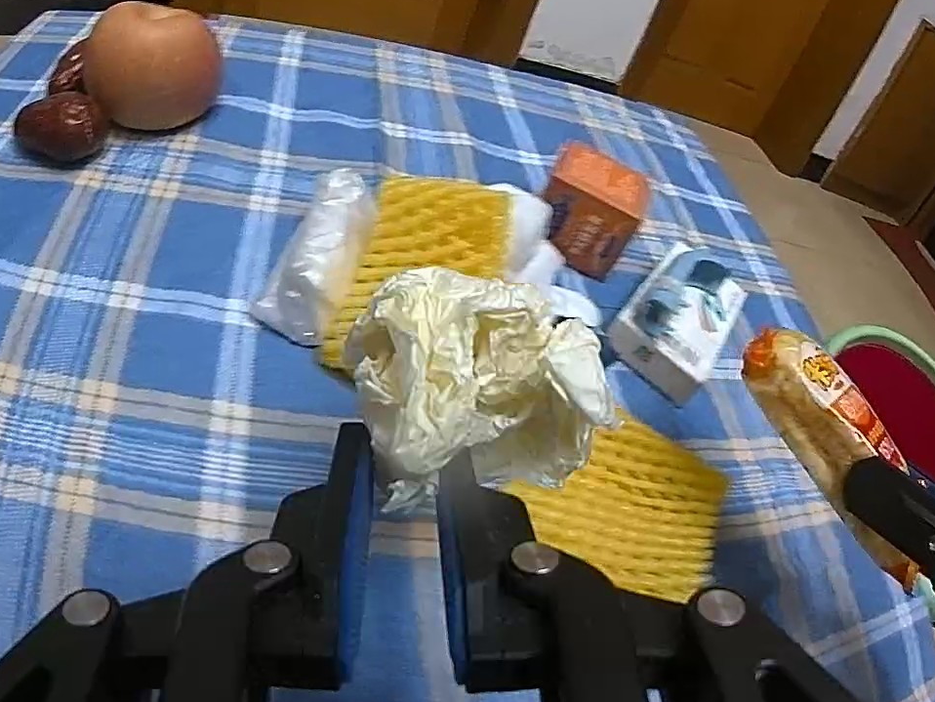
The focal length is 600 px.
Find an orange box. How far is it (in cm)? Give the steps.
Location: (599, 205)
Opposite edges: (545, 188), (633, 236)
Size in pixels = sqrt((633 - 545)^2 + (236 - 188)^2) = 100 px
Actual size: about 4.7 cm
Distance = focal length * actual size / size in pixels = 600 * 4.7 / 100 = 28.2 cm
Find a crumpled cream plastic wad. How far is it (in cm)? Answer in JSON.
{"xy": [477, 366], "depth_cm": 11.6}
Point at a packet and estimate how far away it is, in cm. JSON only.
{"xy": [809, 415], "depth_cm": 15.1}
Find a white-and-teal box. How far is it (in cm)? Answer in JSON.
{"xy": [677, 317], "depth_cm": 25.9}
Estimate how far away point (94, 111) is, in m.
0.25
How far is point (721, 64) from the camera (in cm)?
191.7
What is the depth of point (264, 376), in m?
0.21
